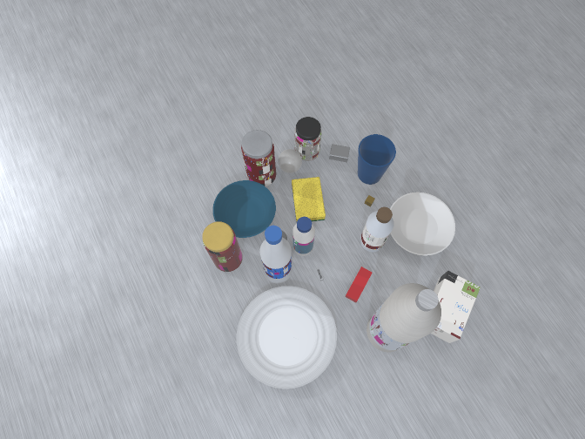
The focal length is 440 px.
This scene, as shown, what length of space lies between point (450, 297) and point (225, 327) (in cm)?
46.9

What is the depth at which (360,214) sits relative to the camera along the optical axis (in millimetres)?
1026

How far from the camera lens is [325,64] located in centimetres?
119.6

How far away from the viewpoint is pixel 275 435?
85.0cm

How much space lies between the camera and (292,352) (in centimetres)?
90.5

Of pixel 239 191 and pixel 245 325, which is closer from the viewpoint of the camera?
pixel 245 325

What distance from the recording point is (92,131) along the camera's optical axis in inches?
43.93

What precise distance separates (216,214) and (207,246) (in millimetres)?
169

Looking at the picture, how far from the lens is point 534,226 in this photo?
3.321 ft

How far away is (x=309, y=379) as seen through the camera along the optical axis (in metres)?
0.87

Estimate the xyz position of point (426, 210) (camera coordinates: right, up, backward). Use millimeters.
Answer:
(318, 21, -1024)

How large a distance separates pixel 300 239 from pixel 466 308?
0.36 metres

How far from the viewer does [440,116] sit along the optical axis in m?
1.13

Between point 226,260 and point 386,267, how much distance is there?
0.35m

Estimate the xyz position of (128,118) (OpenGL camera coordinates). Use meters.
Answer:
(-0.412, 0.255, -1.130)

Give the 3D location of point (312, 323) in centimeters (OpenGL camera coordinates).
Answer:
(4.2, -22.0, -92.7)

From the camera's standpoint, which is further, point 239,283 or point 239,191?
point 239,191

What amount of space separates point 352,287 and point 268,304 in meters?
0.18

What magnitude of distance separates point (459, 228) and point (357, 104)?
1.352 ft

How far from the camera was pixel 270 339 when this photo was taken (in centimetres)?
91.5
